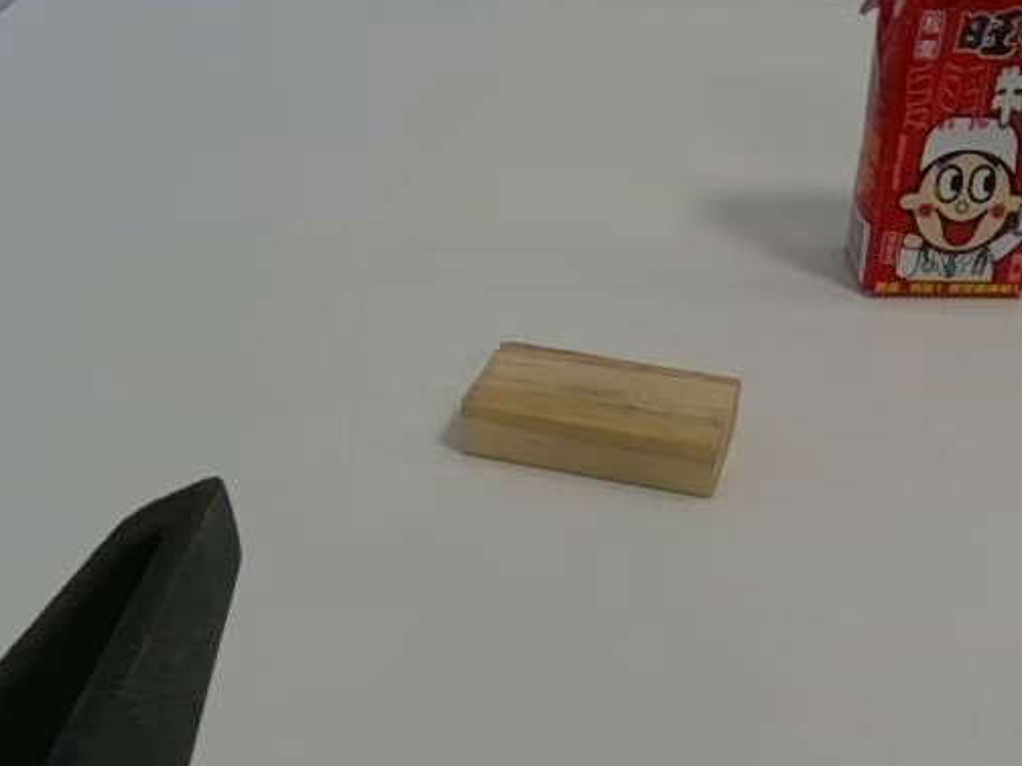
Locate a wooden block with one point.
column 600, row 419
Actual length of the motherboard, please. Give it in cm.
not visible
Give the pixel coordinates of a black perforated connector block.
no black perforated connector block in this image
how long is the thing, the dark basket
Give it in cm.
not in the image
